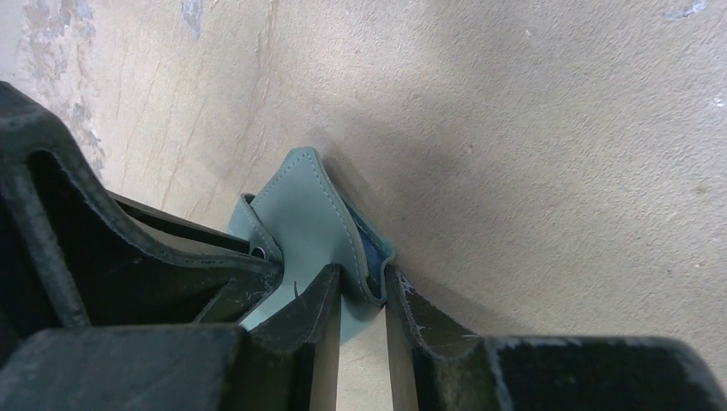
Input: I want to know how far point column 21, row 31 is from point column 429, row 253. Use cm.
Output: 35.2
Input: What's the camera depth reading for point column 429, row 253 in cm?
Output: 14.3
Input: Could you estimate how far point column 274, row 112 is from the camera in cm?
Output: 16.5
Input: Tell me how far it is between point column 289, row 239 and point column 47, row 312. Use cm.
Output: 9.6
